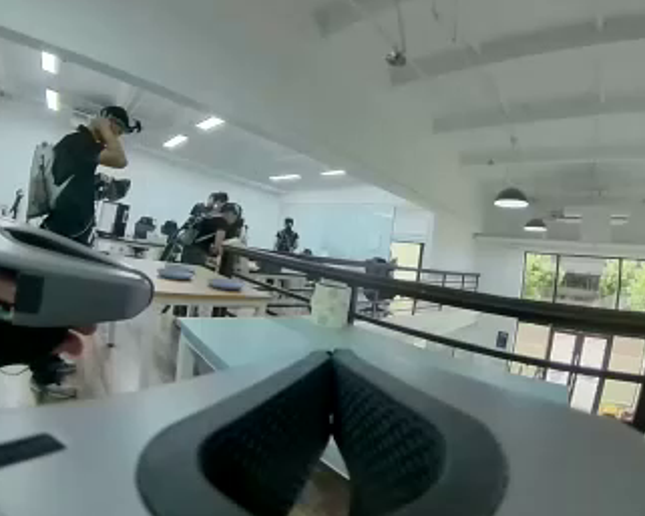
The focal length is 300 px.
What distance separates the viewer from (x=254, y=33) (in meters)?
2.424

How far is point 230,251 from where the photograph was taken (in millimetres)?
2608

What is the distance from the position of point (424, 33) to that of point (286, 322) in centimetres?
340.2

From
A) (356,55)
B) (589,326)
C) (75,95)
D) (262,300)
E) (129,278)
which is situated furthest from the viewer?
(75,95)

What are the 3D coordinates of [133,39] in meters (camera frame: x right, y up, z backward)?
(-1.494, 1.608, -1.735)

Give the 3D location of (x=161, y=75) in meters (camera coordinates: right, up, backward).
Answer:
(-1.299, 1.389, -1.958)

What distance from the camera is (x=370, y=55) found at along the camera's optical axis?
3226mm

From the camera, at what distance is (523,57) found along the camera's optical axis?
99.09 inches

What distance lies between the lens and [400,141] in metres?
4.365

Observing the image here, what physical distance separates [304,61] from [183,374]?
318.4 cm

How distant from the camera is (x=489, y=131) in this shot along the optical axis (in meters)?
4.281

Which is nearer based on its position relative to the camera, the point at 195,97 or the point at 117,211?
the point at 195,97

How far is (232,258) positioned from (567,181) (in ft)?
20.342

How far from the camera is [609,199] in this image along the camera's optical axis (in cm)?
443.5

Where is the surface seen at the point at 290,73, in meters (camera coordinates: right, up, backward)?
(-0.361, 1.933, -2.806)

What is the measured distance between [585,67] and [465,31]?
1632mm

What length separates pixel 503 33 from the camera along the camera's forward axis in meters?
2.434

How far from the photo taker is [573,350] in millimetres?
5298

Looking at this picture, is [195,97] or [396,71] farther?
[396,71]

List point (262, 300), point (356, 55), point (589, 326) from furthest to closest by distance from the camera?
point (356, 55) > point (262, 300) > point (589, 326)

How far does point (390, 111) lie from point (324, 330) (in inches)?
151.29

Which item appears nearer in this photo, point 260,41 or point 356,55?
point 260,41

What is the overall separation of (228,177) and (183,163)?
1039mm
